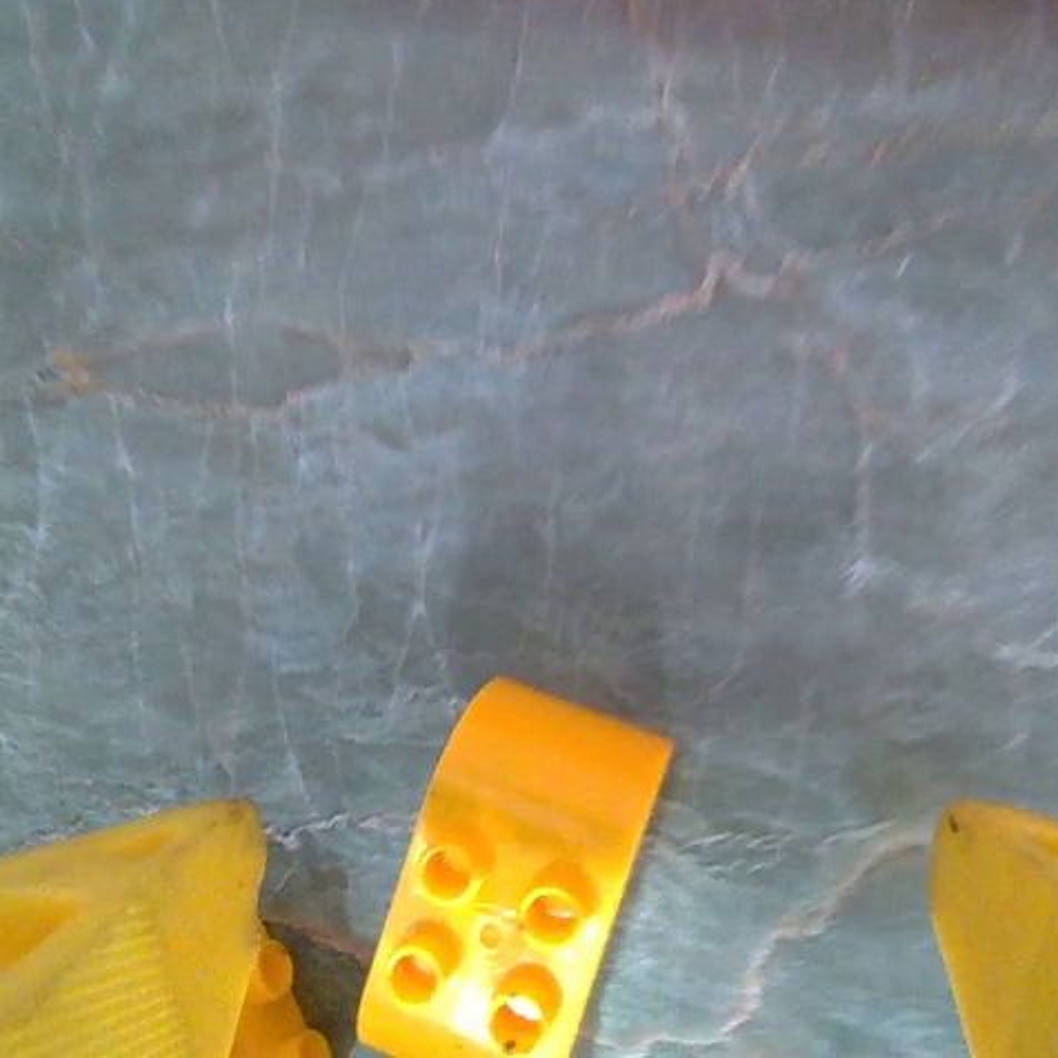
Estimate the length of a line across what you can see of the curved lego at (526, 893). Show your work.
True span ~ 3.2 cm
Endpoints: (408, 854), (615, 923)
Apparent span = sqrt((615 - 408)**2 + (923 - 854)**2) = 218 px
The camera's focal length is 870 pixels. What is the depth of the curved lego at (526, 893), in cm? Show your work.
Distance from the camera = focal length * true span / apparent span = 870 * 3.2 / 218 = 12.8 cm
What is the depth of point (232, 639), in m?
0.156
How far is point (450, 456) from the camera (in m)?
0.150
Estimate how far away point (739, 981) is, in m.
0.137
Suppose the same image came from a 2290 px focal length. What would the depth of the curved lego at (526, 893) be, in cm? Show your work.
Distance from the camera = focal length * true span / apparent span = 2290 * 3.2 / 218 = 33.6 cm
